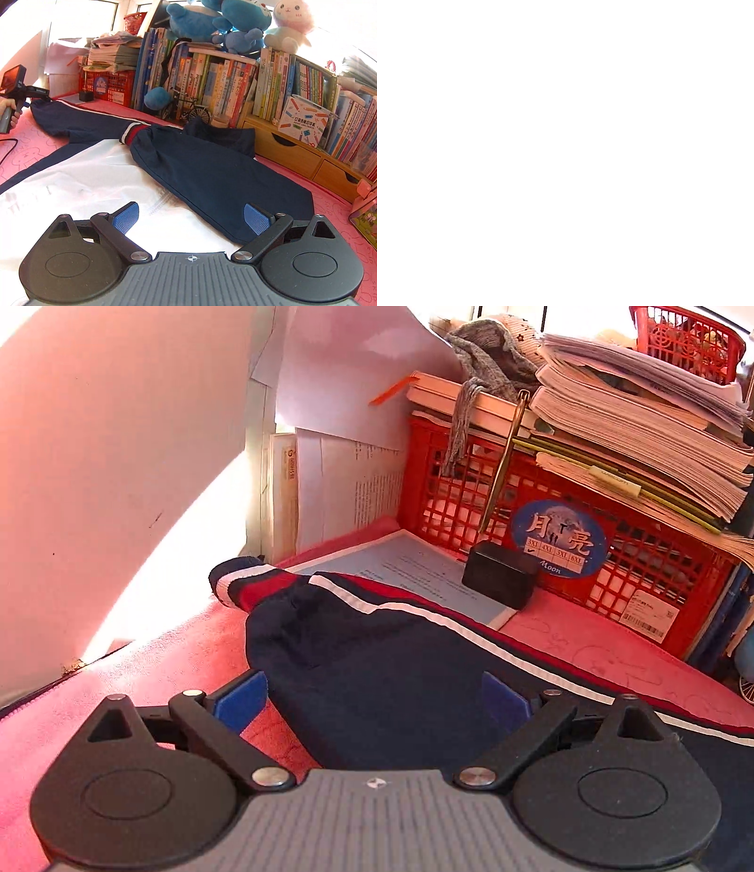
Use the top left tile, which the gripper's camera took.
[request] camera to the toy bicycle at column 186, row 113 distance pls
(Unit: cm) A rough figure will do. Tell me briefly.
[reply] The toy bicycle at column 186, row 113 has a depth from the camera of 52 cm.
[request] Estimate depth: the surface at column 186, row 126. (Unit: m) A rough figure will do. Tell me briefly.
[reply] In camera coordinates, the surface at column 186, row 126 has a depth of 0.44 m.
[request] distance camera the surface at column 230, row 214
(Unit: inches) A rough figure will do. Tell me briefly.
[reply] The estimated depth of the surface at column 230, row 214 from the camera is 9 in.
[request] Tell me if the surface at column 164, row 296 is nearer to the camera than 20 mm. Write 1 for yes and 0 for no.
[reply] 0
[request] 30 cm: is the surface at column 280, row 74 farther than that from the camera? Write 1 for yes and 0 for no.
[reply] 1
